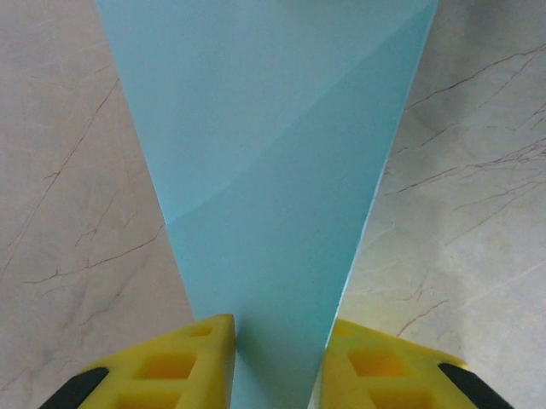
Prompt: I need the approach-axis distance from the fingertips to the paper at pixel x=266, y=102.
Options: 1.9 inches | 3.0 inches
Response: 1.9 inches

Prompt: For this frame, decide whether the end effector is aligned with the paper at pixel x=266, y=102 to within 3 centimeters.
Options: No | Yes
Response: No

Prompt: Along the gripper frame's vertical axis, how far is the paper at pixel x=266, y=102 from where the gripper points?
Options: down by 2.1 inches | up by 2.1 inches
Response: up by 2.1 inches

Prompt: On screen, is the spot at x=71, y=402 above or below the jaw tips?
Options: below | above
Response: below

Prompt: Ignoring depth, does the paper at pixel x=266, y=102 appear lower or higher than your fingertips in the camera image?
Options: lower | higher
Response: higher

